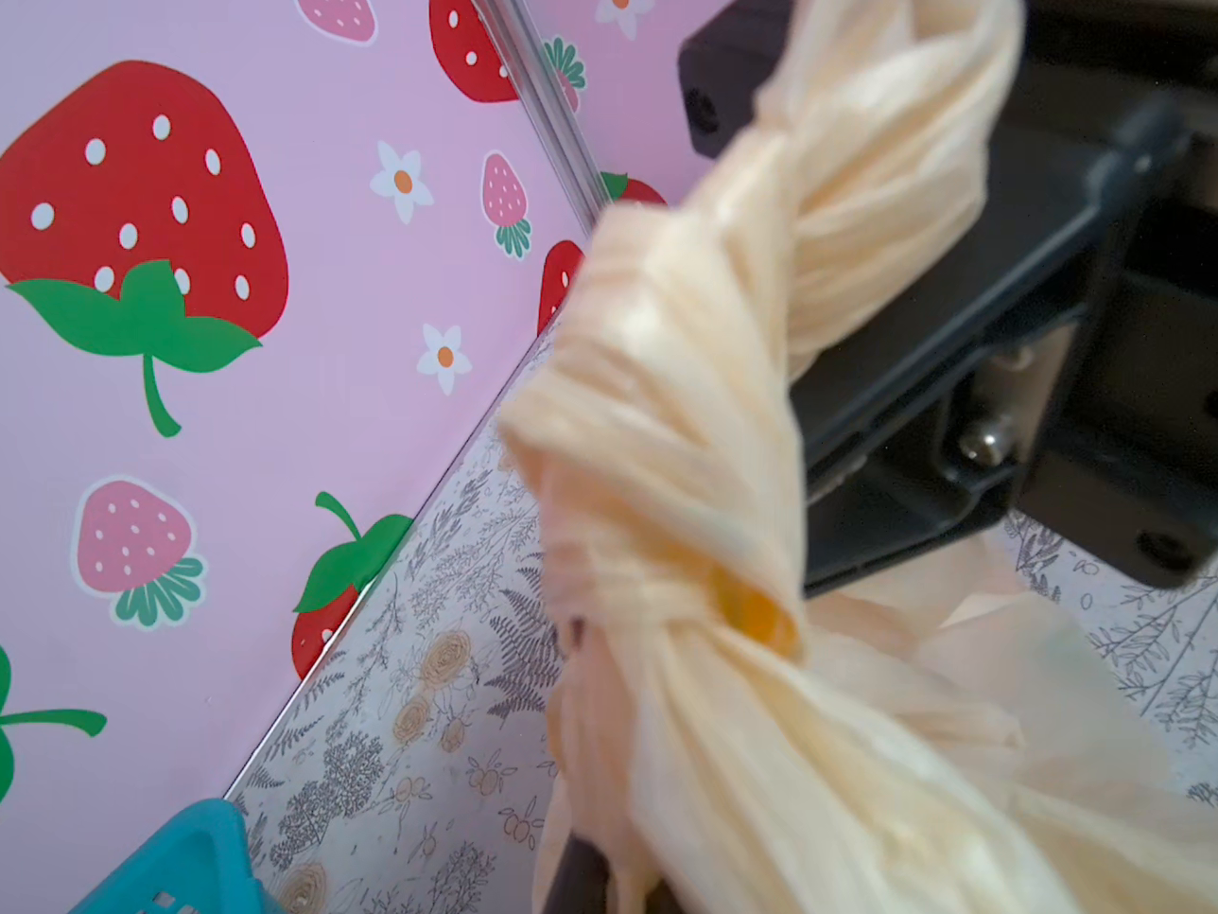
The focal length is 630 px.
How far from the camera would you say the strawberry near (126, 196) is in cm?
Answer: 41.0 centimeters
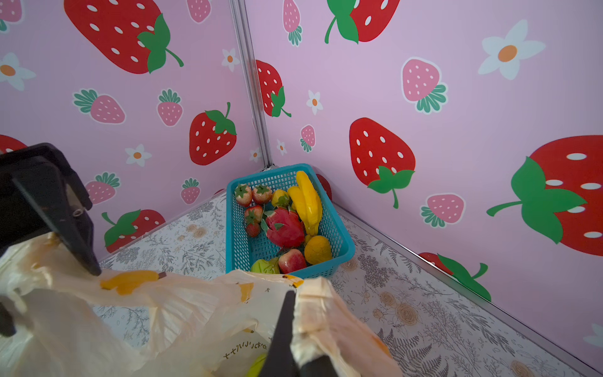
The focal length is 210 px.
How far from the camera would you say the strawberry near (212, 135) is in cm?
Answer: 73.8 centimeters
